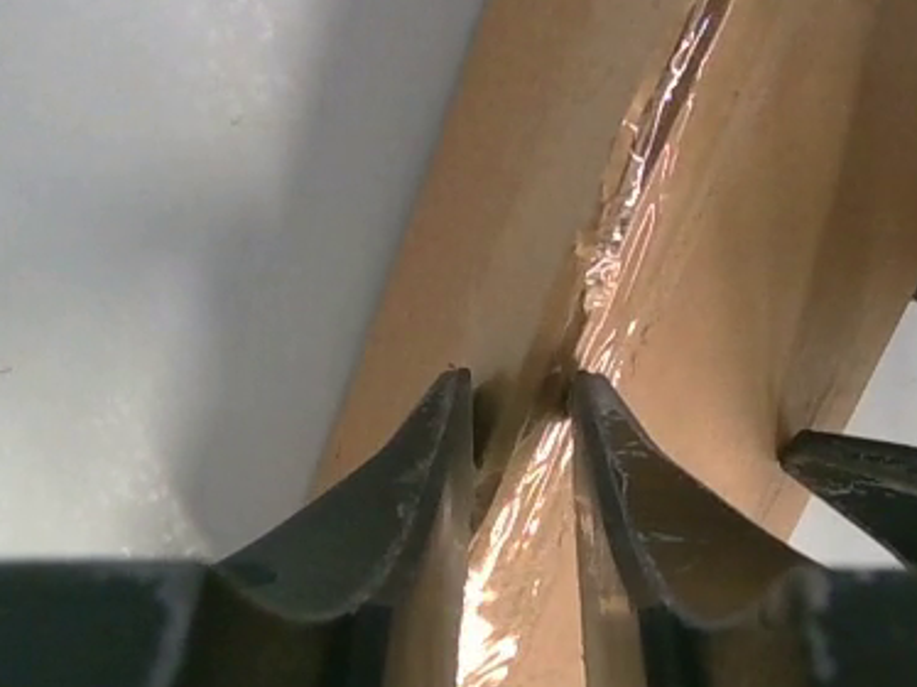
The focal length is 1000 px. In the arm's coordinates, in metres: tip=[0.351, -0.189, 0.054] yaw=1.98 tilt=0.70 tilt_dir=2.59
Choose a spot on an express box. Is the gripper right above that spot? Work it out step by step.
Express box: at (719, 82)
Going straight down, the gripper lands at: (510, 351)
Error right in the image: about 0.032 m
Error up in the image: about 0.037 m
Image right, in the arm's axes = (cos(yaw), sin(yaw)) = (cos(1.98), sin(1.98)) = (-0.398, 0.917)
Image up, in the arm's axes = (-sin(yaw), cos(yaw)) = (-0.917, -0.398)
Move = error right * image right + error up * image up = 0.032 * (-0.398, 0.917) + 0.037 * (-0.917, -0.398) = (-0.047, 0.015) m
Target = tip + move = (0.351, -0.189) + (-0.047, 0.015) = (0.304, -0.174) m
Distance to move = sqrt((-0.047)^2 + 0.015^2) = 0.049 m
Lined up (within 0.02 m)? 0.049 >= 0.02, so no
